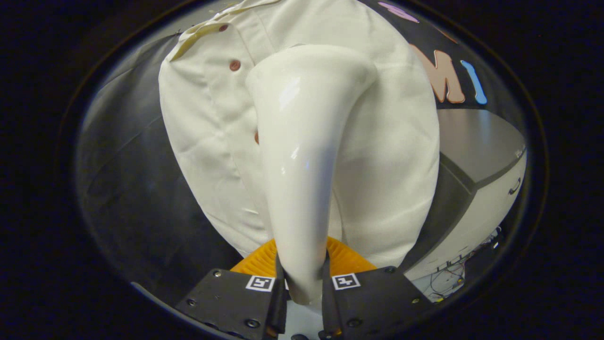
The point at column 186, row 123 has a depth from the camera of 0.179 metres.
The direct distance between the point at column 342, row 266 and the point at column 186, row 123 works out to 0.289 metres.
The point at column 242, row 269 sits 0.078 metres from the camera.
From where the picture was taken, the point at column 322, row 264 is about 0.091 metres away.
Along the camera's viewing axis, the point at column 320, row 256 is 0.090 metres out.
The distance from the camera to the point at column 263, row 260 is 0.092 metres.
